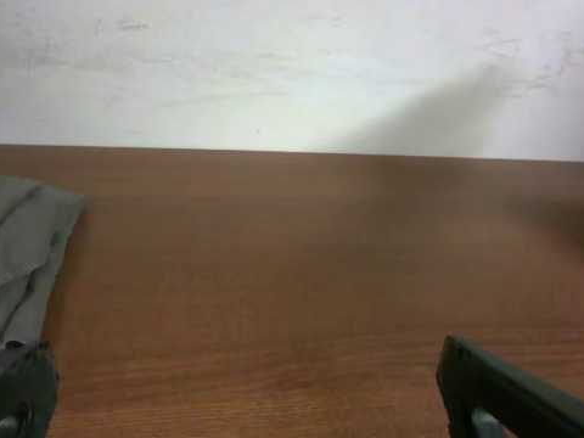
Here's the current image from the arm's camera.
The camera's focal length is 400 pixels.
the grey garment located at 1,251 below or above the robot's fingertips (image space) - above
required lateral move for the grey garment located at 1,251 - left
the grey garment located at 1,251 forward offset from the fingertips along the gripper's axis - 19.1 centimetres
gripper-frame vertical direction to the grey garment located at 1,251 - down
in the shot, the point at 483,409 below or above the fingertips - below
